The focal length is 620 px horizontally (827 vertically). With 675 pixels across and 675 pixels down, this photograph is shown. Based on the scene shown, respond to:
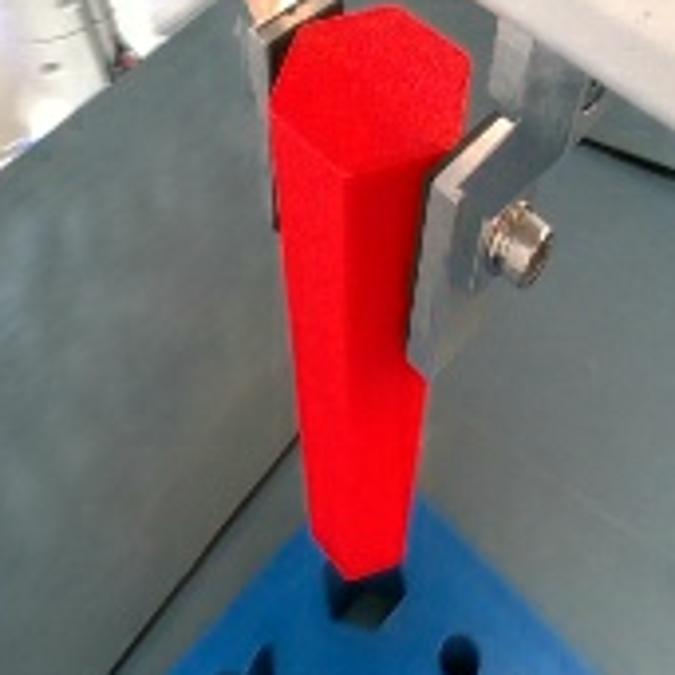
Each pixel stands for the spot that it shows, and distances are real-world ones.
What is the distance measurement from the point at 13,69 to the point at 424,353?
0.831 m

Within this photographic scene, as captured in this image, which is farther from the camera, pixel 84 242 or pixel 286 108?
pixel 84 242

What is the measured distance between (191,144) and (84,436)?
15.5cm

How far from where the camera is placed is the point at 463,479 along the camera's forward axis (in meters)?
0.386

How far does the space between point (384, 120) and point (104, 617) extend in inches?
11.93

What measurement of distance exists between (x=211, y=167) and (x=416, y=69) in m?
0.297

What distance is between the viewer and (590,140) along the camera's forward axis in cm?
55.0

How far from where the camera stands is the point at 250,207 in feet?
1.373

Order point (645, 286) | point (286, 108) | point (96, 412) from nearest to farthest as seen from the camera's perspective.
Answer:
point (286, 108) → point (96, 412) → point (645, 286)

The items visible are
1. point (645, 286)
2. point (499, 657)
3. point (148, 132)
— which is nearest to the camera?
point (499, 657)

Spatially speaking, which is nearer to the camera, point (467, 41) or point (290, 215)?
point (290, 215)

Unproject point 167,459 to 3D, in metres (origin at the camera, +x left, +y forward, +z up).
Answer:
(0.104, 0.373, -0.056)

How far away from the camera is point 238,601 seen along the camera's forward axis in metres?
0.308

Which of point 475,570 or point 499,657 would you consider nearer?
point 499,657

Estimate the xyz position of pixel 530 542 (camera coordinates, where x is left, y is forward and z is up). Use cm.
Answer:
(-11.2, 35.6, -9.0)

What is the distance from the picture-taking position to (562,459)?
38.4 centimetres

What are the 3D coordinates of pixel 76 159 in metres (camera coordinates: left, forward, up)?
(0.155, 0.369, 0.079)

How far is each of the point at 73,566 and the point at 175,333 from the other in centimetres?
11.9

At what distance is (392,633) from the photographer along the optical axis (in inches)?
11.29

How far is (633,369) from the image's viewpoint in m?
0.414

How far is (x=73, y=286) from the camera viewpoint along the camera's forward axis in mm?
358

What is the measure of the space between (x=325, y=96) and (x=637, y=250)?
0.417 meters

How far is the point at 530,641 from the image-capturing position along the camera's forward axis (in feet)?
0.903
